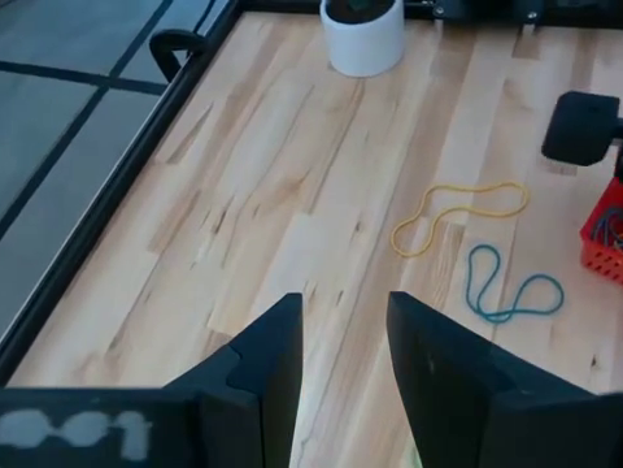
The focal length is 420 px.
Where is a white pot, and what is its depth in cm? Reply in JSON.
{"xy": [366, 44], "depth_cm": 49.8}
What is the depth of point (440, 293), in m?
0.388
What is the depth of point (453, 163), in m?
0.452
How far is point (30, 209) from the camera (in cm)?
184.3
